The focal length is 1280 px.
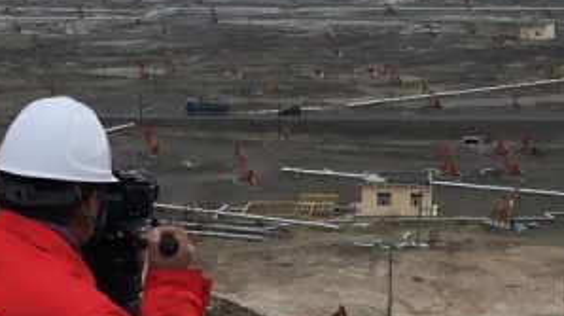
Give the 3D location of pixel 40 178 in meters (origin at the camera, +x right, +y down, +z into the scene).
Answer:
(-0.53, 0.05, 2.81)

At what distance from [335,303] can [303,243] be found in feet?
16.4

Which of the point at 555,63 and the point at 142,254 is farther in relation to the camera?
the point at 555,63

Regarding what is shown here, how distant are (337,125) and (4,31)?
34626 millimetres

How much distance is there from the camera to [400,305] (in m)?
22.8

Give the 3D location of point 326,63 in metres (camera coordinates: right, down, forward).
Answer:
(2.00, -4.25, 57.93)

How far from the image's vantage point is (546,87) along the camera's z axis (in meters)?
50.9

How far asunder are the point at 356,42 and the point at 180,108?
72.3ft

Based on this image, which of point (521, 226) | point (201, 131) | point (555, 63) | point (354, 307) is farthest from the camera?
point (555, 63)

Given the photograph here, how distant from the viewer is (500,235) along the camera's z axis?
2869 centimetres

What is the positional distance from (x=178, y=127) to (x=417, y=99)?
34.6 feet

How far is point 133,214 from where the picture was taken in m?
3.10

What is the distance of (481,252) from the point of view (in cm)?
2669

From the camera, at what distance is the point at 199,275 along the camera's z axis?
2.87m

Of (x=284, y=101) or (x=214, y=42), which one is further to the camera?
(x=214, y=42)

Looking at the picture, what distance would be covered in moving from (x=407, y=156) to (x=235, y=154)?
5237mm

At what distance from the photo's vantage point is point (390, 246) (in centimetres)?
2586

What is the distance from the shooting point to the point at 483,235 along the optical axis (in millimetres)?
28651

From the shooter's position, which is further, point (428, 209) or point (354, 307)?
point (428, 209)

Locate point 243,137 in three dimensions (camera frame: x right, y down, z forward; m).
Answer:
(-1.22, -0.65, 40.63)

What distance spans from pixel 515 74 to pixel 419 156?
57.9ft

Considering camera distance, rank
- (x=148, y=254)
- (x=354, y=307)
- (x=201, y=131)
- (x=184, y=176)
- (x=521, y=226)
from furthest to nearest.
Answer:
(x=201, y=131), (x=184, y=176), (x=521, y=226), (x=354, y=307), (x=148, y=254)

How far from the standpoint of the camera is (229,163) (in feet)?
119
